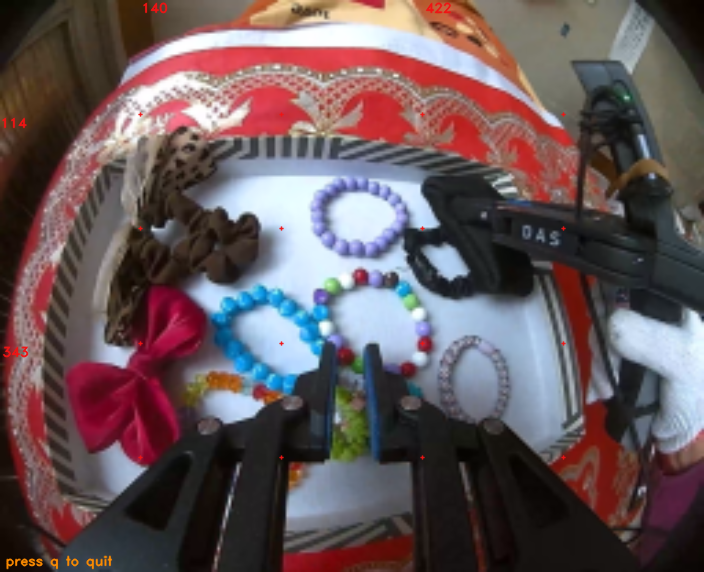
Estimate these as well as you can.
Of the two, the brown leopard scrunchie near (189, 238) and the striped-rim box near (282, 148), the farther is the striped-rim box.
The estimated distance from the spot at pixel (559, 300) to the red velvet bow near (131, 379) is 264mm.
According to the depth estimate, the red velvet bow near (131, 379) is 95mm from the camera.
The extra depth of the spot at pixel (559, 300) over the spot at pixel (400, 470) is 28mm.
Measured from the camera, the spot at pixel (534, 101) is 330mm away.
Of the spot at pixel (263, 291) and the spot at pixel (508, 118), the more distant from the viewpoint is the spot at pixel (508, 118).
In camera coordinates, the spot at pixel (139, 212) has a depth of 121mm.
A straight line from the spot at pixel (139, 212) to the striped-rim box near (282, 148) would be 102mm long.
